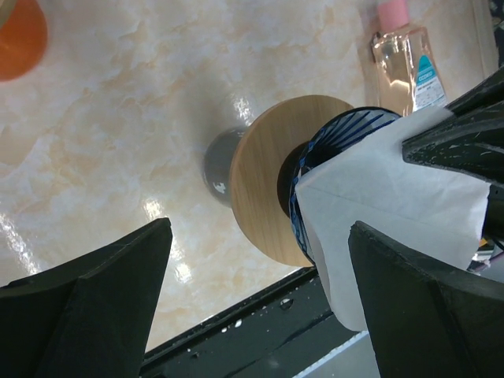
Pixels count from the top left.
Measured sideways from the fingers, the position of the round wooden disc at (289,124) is 2.0 cm right.
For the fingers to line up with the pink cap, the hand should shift 15.0 cm right.
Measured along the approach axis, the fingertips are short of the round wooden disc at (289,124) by 7.9 cm.
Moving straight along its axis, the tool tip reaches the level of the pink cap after 29.3 cm.
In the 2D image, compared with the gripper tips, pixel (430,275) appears lower.
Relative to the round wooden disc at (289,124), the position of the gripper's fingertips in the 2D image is lower.
